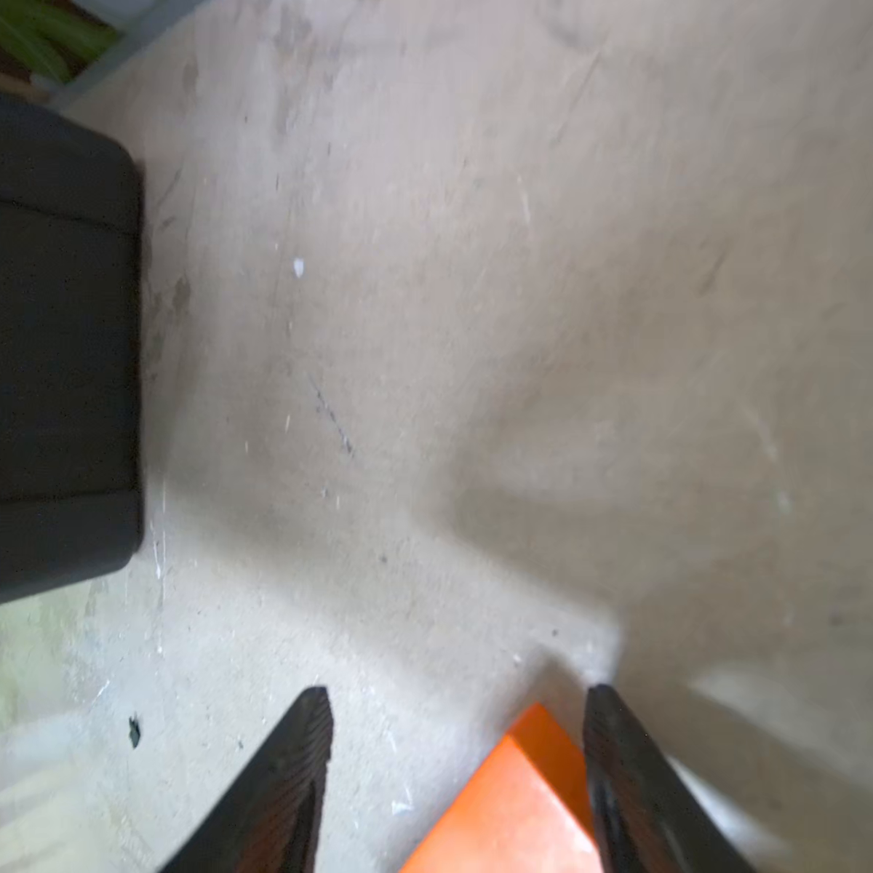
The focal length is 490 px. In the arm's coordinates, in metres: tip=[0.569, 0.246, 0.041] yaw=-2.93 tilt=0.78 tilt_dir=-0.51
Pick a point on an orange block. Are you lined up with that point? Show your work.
Orange block: at (515, 826)
Going straight down, the gripper lands at: (515, 669)
Error right in the image ~ 0.008 m
Error up in the image ~ -0.022 m
Image right, in the arm's axes = (cos(yaw), sin(yaw)) = (cos(-2.93), sin(-2.93)) = (-0.978, -0.210)
Image up, in the arm's axes = (-sin(yaw), cos(yaw)) = (0.210, -0.978)
Move = error right * image right + error up * image up = 0.008 * (-0.978, -0.210) + (-0.022) * (0.210, -0.978) = (-0.012, 0.020) m
Goal = tip + move = (0.569, 0.246) + (-0.012, 0.020) = (0.557, 0.266) m
Distance to move = sqrt((-0.012)**2 + 0.020**2) = 0.023 m
Lined up (within 0.02 m)? 0.023 >= 0.02, so no
